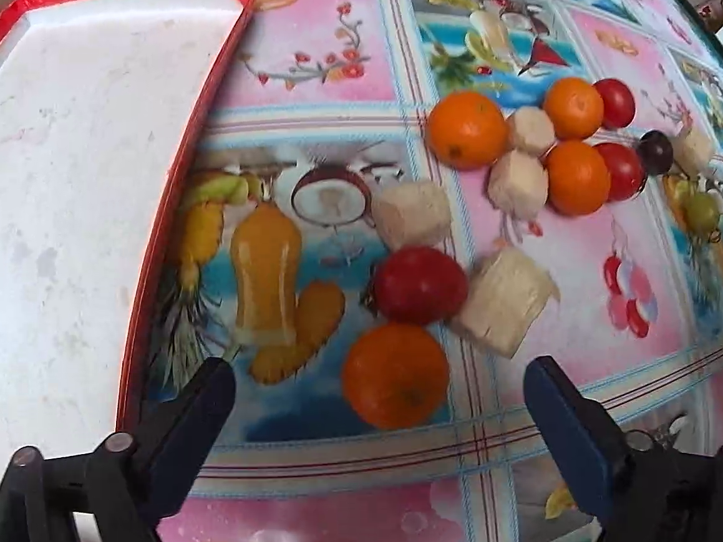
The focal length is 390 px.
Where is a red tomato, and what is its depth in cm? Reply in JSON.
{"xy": [420, 287], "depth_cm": 12.7}
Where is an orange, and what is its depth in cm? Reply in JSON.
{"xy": [468, 135], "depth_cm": 15.3}
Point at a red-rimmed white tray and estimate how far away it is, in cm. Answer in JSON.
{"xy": [125, 76], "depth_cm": 16.0}
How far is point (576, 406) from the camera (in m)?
0.075
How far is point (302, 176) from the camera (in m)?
0.163
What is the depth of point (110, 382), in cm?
11.6
